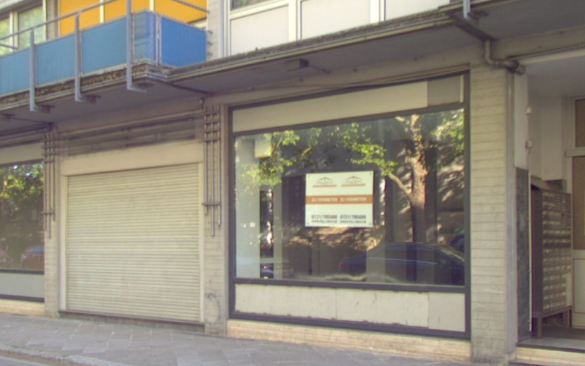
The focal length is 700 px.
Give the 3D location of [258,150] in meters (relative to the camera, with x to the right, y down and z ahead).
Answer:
(-0.53, -0.46, 10.60)

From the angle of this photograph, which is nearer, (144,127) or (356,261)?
(144,127)

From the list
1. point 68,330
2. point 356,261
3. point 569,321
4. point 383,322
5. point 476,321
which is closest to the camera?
point 476,321

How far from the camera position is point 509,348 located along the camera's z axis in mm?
8020

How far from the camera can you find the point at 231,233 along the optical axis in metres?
10.3

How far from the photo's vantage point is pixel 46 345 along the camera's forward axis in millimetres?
9751

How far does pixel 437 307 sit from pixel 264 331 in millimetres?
2537

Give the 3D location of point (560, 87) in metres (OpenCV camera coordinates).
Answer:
(3.47, -1.19, 9.95)

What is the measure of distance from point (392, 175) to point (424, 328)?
262 inches

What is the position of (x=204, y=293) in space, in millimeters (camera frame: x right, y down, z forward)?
(-1350, 1627, 10526)

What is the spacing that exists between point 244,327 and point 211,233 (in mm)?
1445

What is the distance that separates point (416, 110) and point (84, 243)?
21.1ft

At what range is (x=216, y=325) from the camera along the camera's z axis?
10.3 m

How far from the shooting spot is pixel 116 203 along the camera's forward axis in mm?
11809

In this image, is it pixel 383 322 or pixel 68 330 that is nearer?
pixel 383 322

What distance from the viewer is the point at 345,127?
9845 millimetres

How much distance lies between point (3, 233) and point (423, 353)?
1562 centimetres

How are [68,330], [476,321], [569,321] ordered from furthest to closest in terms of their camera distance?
[68,330]
[569,321]
[476,321]

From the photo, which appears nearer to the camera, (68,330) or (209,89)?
(209,89)

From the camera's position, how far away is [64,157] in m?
12.6

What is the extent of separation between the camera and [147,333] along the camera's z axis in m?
10.8

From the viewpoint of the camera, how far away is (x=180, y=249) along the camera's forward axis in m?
11.0

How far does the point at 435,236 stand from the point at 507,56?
8.96m
